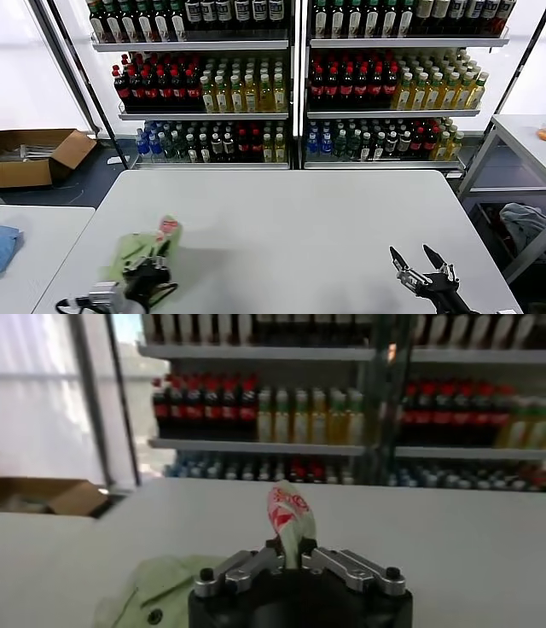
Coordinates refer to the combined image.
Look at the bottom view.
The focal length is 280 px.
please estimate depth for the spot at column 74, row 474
approximately 1.96 metres

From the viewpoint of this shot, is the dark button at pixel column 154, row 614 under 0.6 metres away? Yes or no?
yes

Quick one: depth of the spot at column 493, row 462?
approximately 1.30 metres

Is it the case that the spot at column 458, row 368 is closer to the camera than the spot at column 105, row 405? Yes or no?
yes

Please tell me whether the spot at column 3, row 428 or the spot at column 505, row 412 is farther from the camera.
the spot at column 3, row 428

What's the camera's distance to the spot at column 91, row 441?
approximately 1.85 metres

